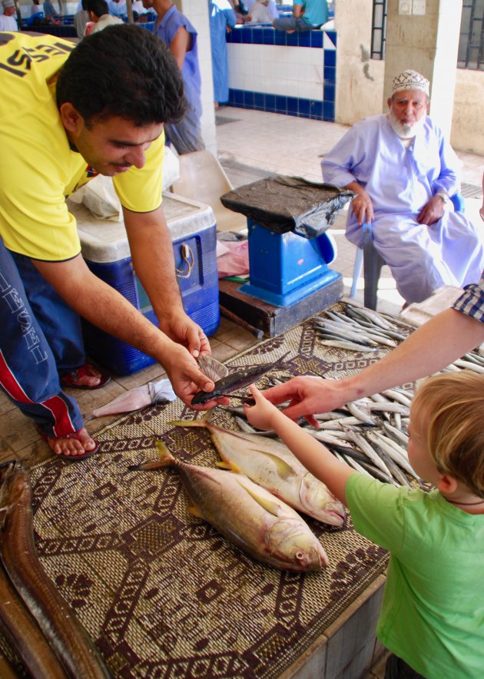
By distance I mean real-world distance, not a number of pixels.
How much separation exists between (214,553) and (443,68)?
548 cm

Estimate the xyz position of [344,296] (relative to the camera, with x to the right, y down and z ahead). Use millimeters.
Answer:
(804, -340, 4555)

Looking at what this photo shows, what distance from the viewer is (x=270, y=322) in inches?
154

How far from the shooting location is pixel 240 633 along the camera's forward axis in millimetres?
2102

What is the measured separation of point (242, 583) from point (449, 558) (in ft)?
3.28

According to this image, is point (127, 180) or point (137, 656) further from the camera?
point (127, 180)

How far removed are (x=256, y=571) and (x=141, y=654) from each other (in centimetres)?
53

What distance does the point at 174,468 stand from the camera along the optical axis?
283 cm

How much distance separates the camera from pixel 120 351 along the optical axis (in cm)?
358

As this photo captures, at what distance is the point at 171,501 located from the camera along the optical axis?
268cm

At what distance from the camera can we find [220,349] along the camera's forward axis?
3.94 meters

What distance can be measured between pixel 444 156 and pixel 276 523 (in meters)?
3.30

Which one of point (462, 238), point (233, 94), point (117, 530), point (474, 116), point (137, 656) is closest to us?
point (137, 656)

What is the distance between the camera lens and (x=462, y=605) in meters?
1.63

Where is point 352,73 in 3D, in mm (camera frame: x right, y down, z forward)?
(2035, -4914, 10727)

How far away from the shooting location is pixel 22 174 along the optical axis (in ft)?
7.05

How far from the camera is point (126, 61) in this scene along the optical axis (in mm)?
1989

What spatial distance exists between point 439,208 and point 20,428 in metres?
3.23

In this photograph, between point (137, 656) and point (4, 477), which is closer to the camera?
point (137, 656)

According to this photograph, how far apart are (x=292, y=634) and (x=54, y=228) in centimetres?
175

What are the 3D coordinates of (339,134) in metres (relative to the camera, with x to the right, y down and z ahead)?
(1.78, -3.75, 10.65)

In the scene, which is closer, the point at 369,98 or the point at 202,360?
the point at 202,360

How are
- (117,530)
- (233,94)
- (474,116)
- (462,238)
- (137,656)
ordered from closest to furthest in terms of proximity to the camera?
(137,656)
(117,530)
(462,238)
(474,116)
(233,94)
